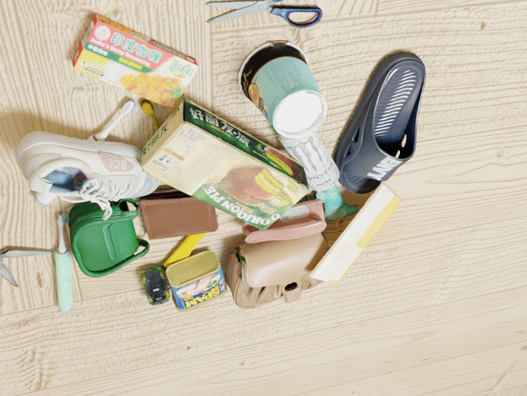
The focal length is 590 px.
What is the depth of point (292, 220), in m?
0.995
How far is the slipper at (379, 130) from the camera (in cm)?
96.5
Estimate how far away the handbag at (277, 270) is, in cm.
108.7
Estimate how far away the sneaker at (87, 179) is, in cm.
84.2
